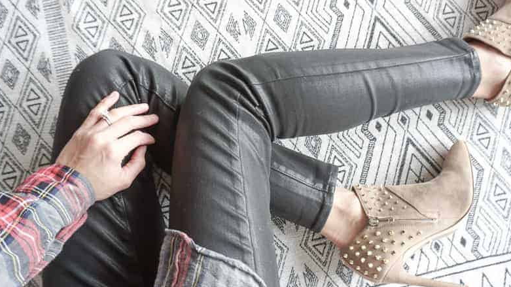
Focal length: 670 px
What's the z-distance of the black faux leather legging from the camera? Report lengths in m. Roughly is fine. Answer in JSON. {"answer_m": 0.74}
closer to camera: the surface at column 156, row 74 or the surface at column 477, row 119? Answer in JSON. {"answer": "surface at column 156, row 74"}
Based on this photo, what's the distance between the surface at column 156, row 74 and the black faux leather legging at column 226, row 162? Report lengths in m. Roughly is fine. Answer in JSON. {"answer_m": 0.18}
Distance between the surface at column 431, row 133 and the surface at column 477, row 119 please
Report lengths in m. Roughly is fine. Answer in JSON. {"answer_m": 0.07}
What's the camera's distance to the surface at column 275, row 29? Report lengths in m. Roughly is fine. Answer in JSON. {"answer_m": 1.01}
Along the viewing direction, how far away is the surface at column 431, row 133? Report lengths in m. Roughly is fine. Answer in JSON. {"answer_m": 0.99}
